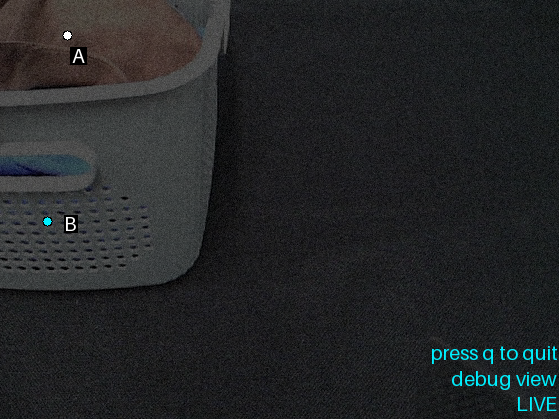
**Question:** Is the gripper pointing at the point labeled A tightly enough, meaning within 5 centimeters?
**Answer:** no

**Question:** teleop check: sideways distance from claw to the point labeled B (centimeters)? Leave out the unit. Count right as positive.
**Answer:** -9.2

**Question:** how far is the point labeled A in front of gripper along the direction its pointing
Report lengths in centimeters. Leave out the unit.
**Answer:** 38.7

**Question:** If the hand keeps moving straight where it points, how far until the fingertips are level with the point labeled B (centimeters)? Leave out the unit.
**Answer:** 22.6

